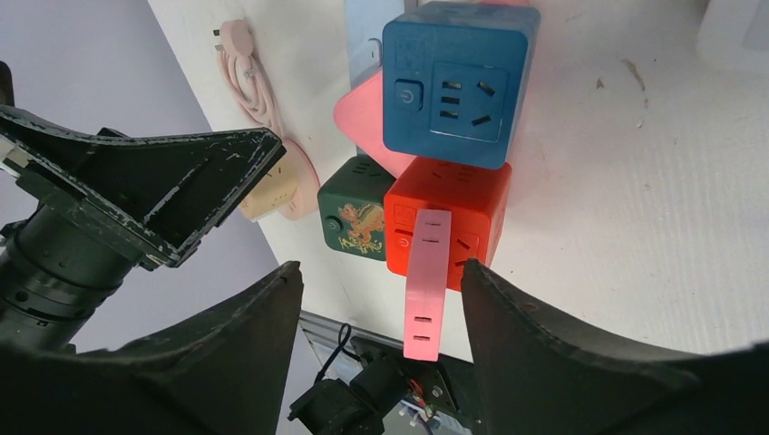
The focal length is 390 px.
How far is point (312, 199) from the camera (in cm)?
46.7
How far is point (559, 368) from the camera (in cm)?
6.6
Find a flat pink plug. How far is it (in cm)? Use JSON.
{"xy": [424, 290], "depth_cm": 16.1}
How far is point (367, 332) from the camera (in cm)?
56.2
